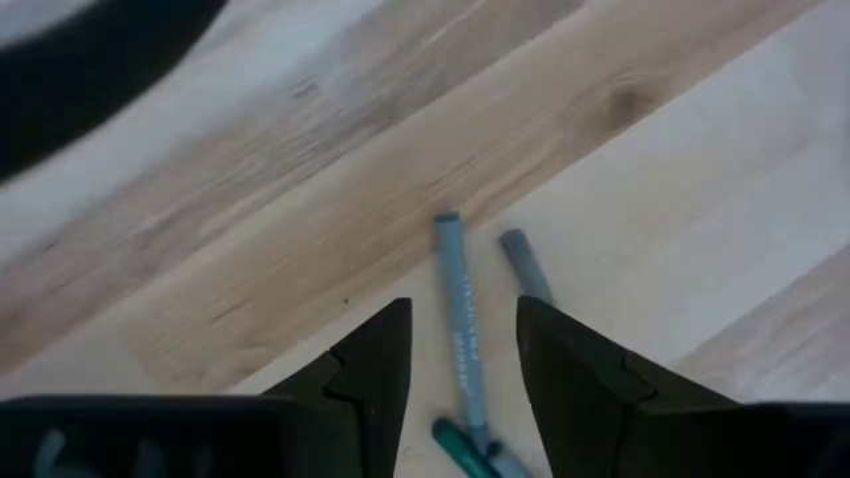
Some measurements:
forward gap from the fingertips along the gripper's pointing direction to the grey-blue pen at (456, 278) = 4cm
